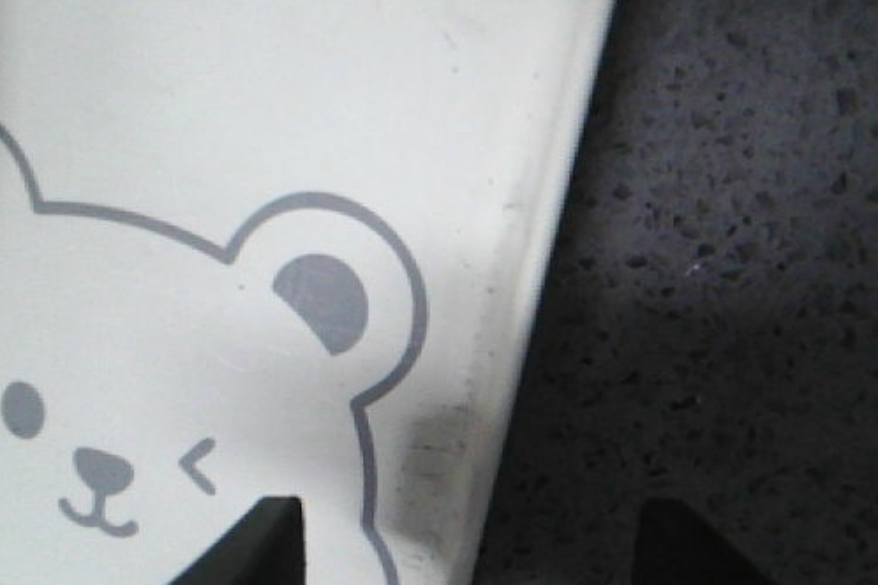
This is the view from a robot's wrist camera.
Depth aside, aligning with the bear at (127, 376) needs a move of 2.3 in to the left and 0.5 in up.
